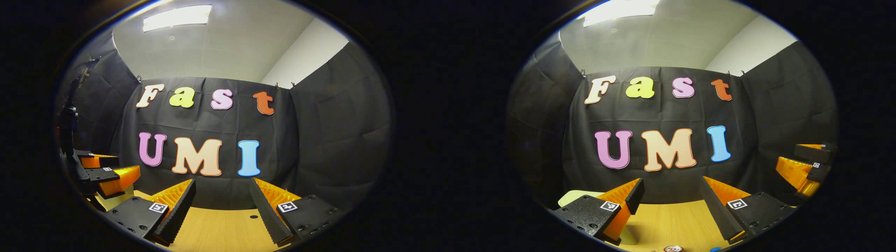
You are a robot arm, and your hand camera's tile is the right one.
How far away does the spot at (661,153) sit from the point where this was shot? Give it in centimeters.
68.6
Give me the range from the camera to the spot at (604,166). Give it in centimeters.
64.1
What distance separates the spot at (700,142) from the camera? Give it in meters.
0.723
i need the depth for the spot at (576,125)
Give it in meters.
0.662
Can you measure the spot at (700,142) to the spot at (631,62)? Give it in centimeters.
209.5
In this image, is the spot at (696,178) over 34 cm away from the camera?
yes
